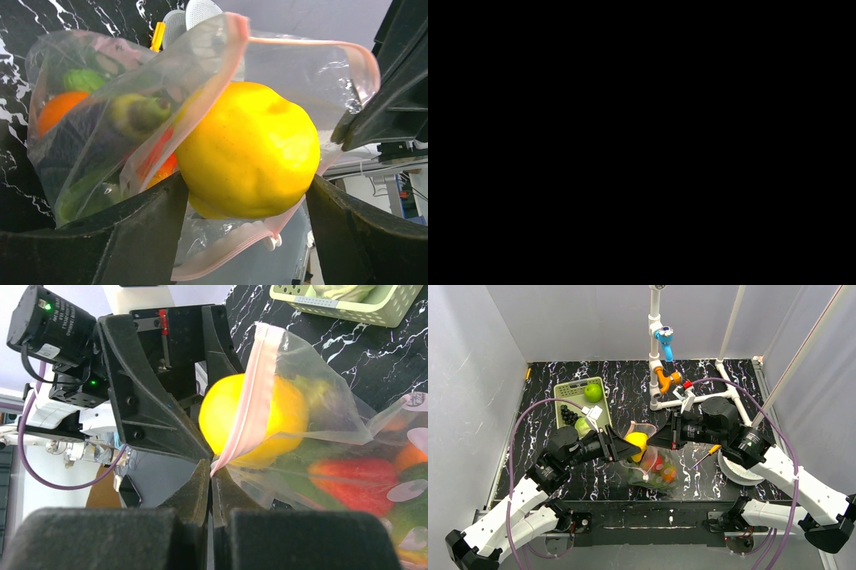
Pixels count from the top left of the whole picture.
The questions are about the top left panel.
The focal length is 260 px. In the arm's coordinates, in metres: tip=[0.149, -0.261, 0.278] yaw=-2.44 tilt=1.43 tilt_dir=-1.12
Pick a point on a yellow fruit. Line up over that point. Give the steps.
Yellow fruit: pixel (249, 157)
Spot straight below the gripper: (33, 213)
Offset right in the image ≈ -0.033 m (measured parallel to the ground, though from here the point appears right of the landing spot)
Offset up in the image ≈ -0.003 m
Image right, in the arm's axes = (cos(yaw), sin(yaw)) = (cos(-2.44), sin(-2.44)) = (-0.764, -0.645)
Image up, in the arm's axes = (-sin(yaw), cos(yaw)) = (0.645, -0.764)
Move = offset right * image right + offset up * image up = -0.033 * (-0.764, -0.645) + (-0.003) * (0.645, -0.764) = (0.023, 0.024) m
Goal = tip + move = (0.149, -0.261) + (0.023, 0.024) = (0.172, -0.237) m
Length of the move = sqrt(0.023^2 + 0.024^2) = 0.033 m
Lined up already (within 0.02 m)? 0.033 >= 0.02, so no
